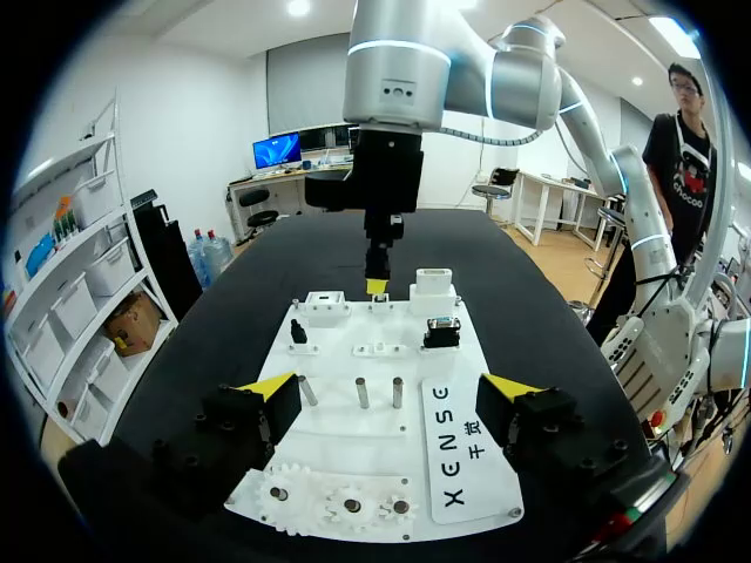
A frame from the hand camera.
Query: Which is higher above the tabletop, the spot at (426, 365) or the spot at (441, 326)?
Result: the spot at (441, 326)
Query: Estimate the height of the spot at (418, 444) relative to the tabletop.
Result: approx. 0.0 centimetres
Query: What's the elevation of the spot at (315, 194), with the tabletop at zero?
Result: approx. 17.1 centimetres
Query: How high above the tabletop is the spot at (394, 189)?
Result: approx. 17.3 centimetres
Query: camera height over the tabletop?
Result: approx. 21.3 centimetres
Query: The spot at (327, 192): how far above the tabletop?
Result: approx. 17.3 centimetres
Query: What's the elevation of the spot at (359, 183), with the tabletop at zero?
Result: approx. 18.0 centimetres
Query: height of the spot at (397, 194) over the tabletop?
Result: approx. 16.7 centimetres
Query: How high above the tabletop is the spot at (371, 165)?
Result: approx. 19.6 centimetres
